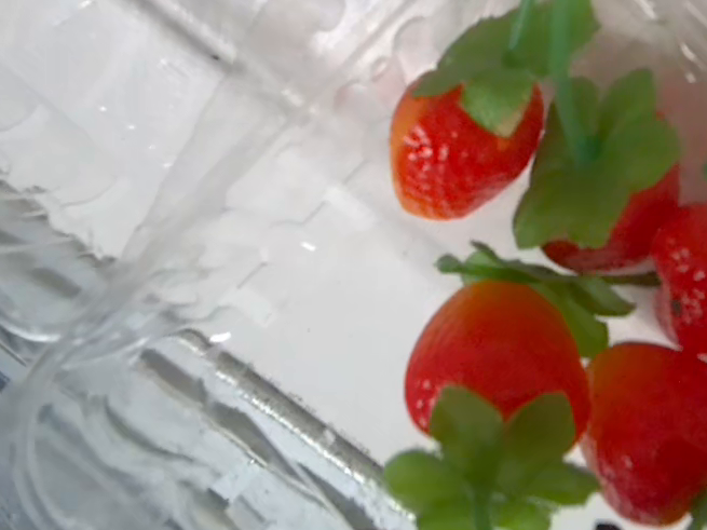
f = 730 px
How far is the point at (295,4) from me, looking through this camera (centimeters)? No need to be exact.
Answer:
14cm.
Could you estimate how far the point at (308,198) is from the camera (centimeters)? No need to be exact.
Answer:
16cm.
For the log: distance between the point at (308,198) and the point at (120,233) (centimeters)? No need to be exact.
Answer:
6cm.
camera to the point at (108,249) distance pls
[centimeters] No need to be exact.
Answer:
20cm.
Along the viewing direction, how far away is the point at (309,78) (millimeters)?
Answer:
143mm.
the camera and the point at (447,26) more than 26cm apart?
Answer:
No.
